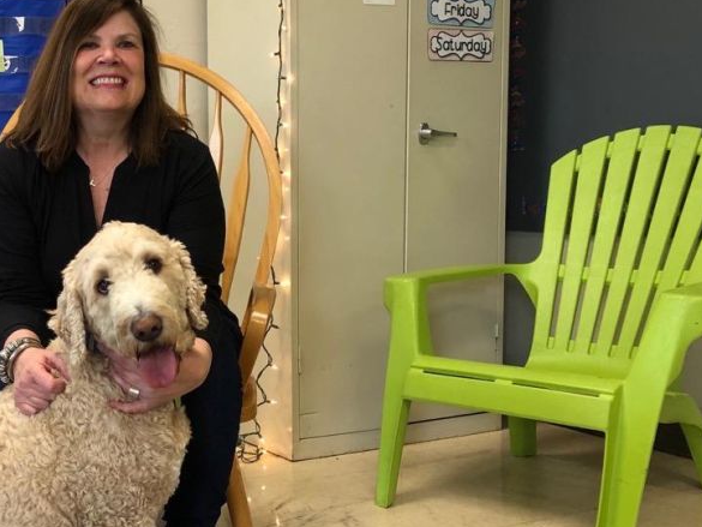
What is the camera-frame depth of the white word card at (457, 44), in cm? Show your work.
Edge pixels: (427, 44), (493, 46)
Actual span across the view ≈ 20.9 cm
Apparent span = √((493 - 427)² + (46 - 44)²) = 66 px
Focal length ≈ 890 px
Depth = focal length × actual span / apparent span = 890 × 20.9 / 66 = 281.8 cm
